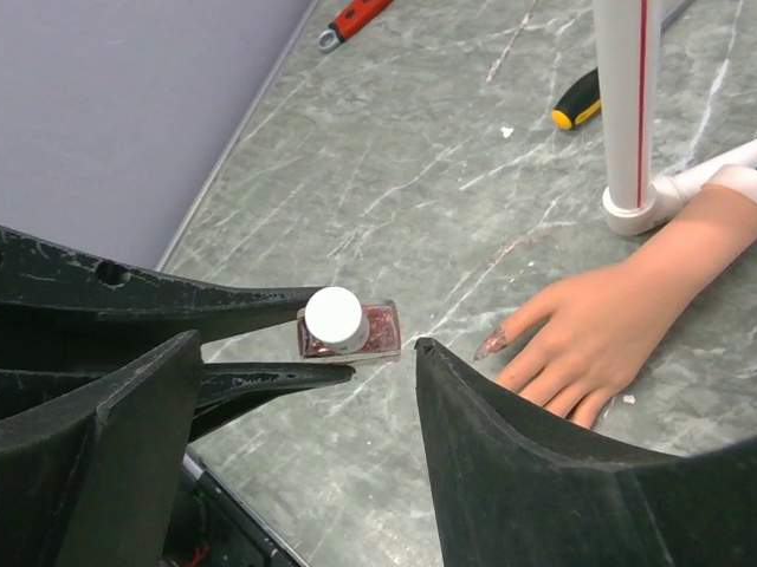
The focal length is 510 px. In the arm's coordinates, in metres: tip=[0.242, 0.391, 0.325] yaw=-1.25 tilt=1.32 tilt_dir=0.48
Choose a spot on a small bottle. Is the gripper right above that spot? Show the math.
Small bottle: pixel (348, 330)
Spot straight below the gripper: (340, 360)
Offset right in the picture ≈ 0.017 m
Offset up in the picture ≈ 0.001 m
Picture right, in the arm's axes = (cos(yaw), sin(yaw)) = (cos(-1.25), sin(-1.25)) = (0.315, -0.949)
Picture up, in the arm's axes = (-sin(yaw), cos(yaw)) = (0.949, 0.315)
Move = offset right × picture right + offset up × picture up = 0.017 × (0.315, -0.949) + 0.001 × (0.949, 0.315) = (0.006, -0.016) m
Target = tip + move = (0.242, 0.391) + (0.006, -0.016) = (0.248, 0.375) m
Length of the move = √(0.006² + (-0.016)²) = 0.017 m
Lined up (within 0.02 m)? 0.017 < 0.02, so yes
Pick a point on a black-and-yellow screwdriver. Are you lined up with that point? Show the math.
Black-and-yellow screwdriver: pixel (578, 105)
Spot straight below the gripper: (340, 360)
Offset right in the picture ≈ 0.087 m
Offset up in the picture ≈ 0.264 m
Picture right, in the arm's axes = (cos(yaw), sin(yaw)) = (cos(-1.25), sin(-1.25)) = (0.315, -0.949)
Picture up, in the arm's axes = (-sin(yaw), cos(yaw)) = (0.949, 0.315)
Move = offset right × picture right + offset up × picture up = 0.087 × (0.315, -0.949) + 0.264 × (0.949, 0.315) = (0.278, 0.001) m
Target = tip + move = (0.242, 0.391) + (0.278, 0.001) = (0.520, 0.392) m
Length of the move = √(0.278² + 0.001²) = 0.278 m
Lined up (within 0.02 m)? 0.278 ≥ 0.02, so no
